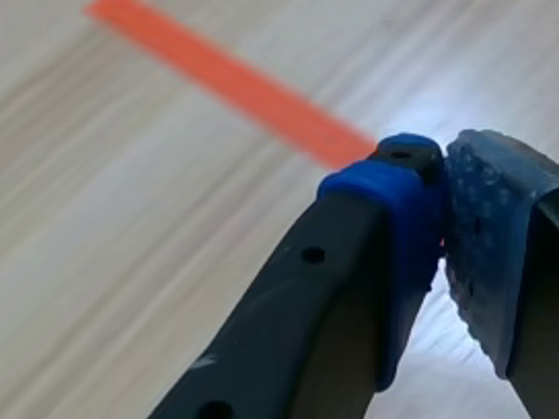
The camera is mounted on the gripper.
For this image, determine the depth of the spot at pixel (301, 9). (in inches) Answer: about 14.2 in
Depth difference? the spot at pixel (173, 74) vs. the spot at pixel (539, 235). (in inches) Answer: about 10.8 in
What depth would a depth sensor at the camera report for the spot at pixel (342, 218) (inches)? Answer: about 3.5 in
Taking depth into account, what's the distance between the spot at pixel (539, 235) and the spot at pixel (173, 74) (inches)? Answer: about 11.4 in
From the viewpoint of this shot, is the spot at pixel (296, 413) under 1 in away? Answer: no
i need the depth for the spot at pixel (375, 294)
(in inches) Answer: about 3.6 in
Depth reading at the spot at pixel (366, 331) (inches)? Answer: about 3.5 in
